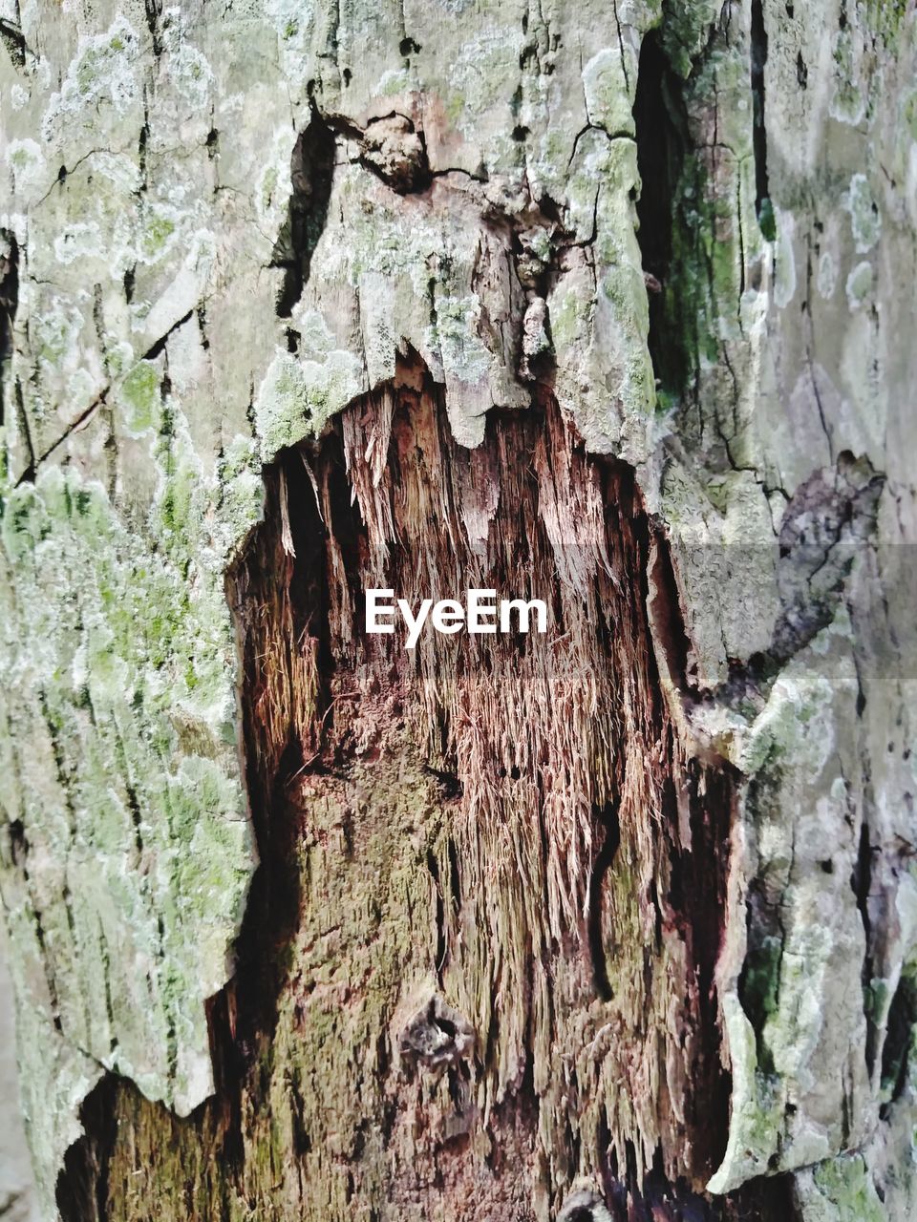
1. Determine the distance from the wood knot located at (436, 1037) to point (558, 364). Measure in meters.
0.217 meters
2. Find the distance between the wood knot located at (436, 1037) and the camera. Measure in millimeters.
482 millimeters
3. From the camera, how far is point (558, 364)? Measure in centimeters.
45.0 centimeters
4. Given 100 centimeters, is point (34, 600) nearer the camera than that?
yes
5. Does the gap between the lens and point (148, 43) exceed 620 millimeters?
no
